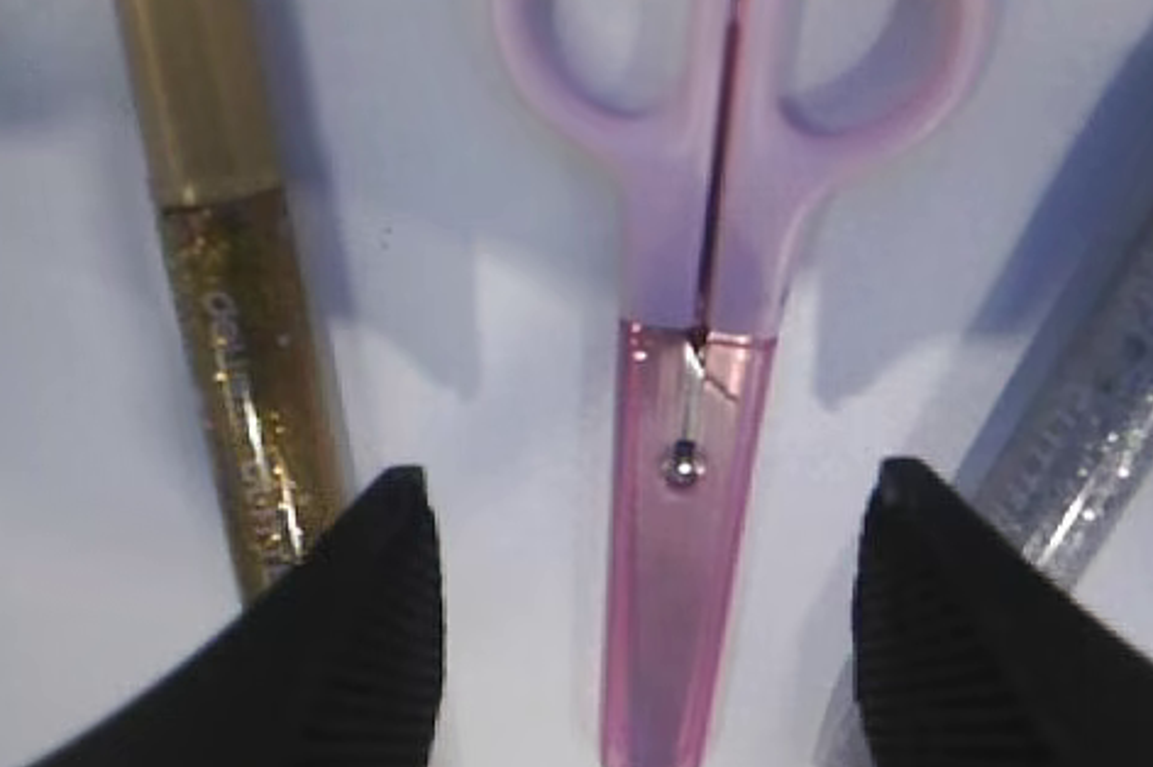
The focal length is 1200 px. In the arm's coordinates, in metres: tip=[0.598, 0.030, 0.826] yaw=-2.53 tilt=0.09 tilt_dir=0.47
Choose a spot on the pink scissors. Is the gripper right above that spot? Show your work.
Pink scissors: at (709, 267)
Where the gripper would land: (655, 376)
Gap right in the image ≈ 0.006 m
Gap up in the image ≈ 0.013 m
Image right, in the arm's axes = (cos(yaw), sin(yaw)) = (cos(-2.53), sin(-2.53)) = (-0.819, -0.574)
Image up, in the arm's axes = (-sin(yaw), cos(yaw)) = (0.574, -0.819)
Move = gap right * image right + gap up * image up = 0.006 * (-0.819, -0.574) + 0.013 * (0.574, -0.819) = (0.003, -0.014) m
Goal = tip + move = (0.598, 0.030) + (0.003, -0.014) = (0.601, 0.016) m
Length of the move = sqrt(0.003^2 + (-0.014)^2) = 0.014 m
Lined up (within 0.02 m)? 0.014 < 0.02, so yes
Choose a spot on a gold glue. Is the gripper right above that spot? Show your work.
Gold glue: at (235, 318)
Where the gripper would land: (655, 376)
Gap right in the image ≈ -0.048 m
Gap up in the image ≈ 0.009 m
Image right, in the arm's axes = (cos(yaw), sin(yaw)) = (cos(-2.53), sin(-2.53)) = (-0.819, -0.574)
Image up, in the arm's axes = (-sin(yaw), cos(yaw)) = (0.574, -0.819)
Move = gap right * image right + gap up * image up = -0.048 * (-0.819, -0.574) + 0.009 * (0.574, -0.819) = (0.044, 0.020) m
Goal = tip + move = (0.598, 0.030) + (0.044, 0.020) = (0.642, 0.050) m
Length of the move = sqrt(0.044^2 + 0.020^2) = 0.048 m
Lined up (within 0.02 m)? 0.048 >= 0.02, so no
